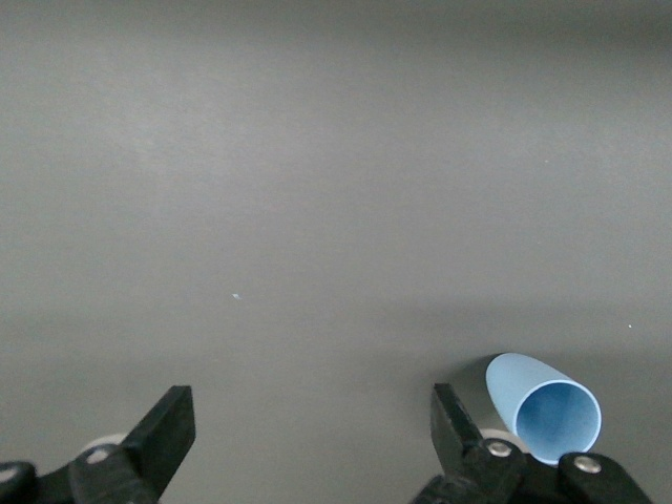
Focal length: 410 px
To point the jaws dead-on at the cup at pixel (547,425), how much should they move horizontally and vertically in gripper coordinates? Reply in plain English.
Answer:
Shift 20.9cm to the right and 11.9cm down.
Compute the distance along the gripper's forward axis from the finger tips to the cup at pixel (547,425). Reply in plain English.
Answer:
I'd say 21.2cm.
